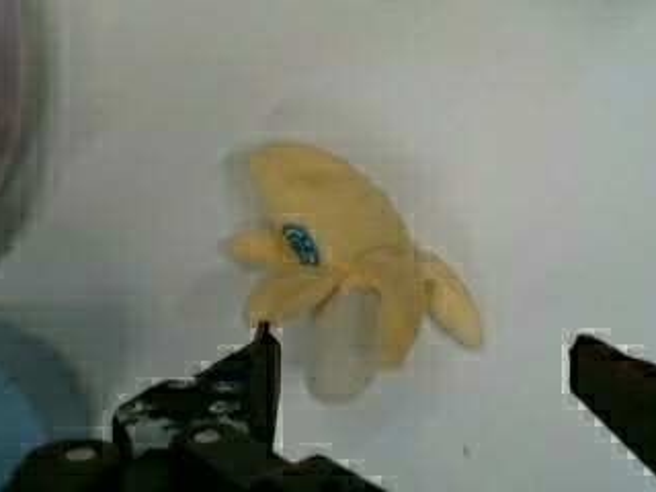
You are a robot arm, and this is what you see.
how much farther is the surface at (577, 126) compared to the surface at (185, 417)
Report lengths in cm. Leave out the unit.
Answer:
17.1
Give the pixel coordinates of the banana.
Answer:
(349, 277)
